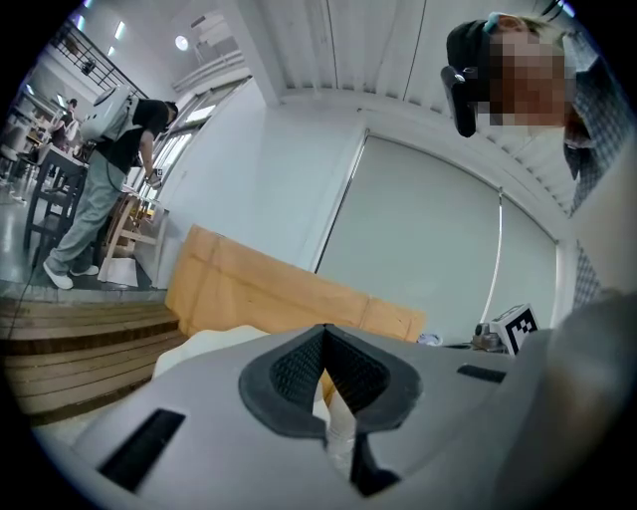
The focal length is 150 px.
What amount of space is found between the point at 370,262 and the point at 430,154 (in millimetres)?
1313

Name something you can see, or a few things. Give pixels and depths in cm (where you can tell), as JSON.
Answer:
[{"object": "person", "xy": [109, 169]}, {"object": "white pouf", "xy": [203, 347], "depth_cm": 60.6}]

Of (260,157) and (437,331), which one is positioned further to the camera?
(260,157)

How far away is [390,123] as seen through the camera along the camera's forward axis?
112.9cm

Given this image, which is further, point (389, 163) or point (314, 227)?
point (389, 163)

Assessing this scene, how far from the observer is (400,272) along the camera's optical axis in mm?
1086

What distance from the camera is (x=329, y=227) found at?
3.770 ft

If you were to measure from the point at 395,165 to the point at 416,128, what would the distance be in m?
0.472

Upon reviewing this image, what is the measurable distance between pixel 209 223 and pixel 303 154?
3.459 ft

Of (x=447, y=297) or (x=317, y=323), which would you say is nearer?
(x=317, y=323)

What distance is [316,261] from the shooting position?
1094mm

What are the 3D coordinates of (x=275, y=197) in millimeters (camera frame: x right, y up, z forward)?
(-361, 437, 1136)

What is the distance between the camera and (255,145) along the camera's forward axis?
127.4 cm

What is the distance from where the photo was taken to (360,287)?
1105 mm

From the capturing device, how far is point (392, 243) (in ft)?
3.680

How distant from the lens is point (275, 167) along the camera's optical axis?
118.7 cm

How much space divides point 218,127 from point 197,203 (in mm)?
1246

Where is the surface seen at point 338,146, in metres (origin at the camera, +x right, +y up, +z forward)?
(0.159, 0.912, 1.140)
